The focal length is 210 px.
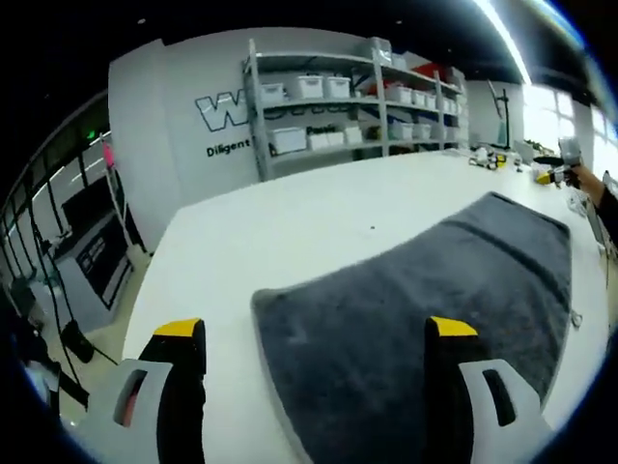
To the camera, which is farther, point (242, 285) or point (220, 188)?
point (220, 188)

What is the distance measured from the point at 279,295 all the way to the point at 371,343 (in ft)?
0.415

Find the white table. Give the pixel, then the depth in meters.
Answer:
[290, 232], 0.420 meters

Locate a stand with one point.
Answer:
(82,260)

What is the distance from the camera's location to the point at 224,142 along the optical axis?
2089mm

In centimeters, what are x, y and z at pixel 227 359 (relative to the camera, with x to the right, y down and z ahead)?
(-9.3, 13.9, 17.9)

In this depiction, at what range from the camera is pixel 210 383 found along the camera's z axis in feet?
0.488

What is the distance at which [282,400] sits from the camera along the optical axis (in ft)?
0.436

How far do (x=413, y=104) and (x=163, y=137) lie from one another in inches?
129.17

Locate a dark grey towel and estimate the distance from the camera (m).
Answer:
[415,310], 0.201 m

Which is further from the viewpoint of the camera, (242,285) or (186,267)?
(186,267)

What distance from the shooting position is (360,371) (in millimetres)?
152

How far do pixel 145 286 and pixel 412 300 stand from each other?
46.4 cm

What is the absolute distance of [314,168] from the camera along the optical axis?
2.690 m

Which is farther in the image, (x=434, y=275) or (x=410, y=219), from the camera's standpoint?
(x=410, y=219)

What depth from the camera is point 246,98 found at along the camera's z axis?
6.470 feet

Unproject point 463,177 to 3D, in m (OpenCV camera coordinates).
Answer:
(0.620, -0.223, 0.652)

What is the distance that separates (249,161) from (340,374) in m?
2.499

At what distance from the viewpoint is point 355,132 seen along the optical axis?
2.384 metres

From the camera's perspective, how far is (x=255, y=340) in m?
0.201
